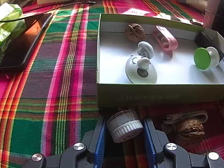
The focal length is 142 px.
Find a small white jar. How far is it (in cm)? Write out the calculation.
Position in the image: (124, 128)
Opposite edges: (109, 132), (138, 118)
Size in pixels = sqrt((138 - 109)**2 + (132 - 118)**2) = 32 px
True size ~ 2.5 cm
Distance from the camera = focal length * true size / size in pixels = 142 * 2.5 / 32 = 11.1 cm
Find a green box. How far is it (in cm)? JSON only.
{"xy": [170, 94], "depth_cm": 13.0}
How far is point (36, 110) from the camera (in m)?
0.12
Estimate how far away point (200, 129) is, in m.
0.11
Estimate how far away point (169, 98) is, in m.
0.14
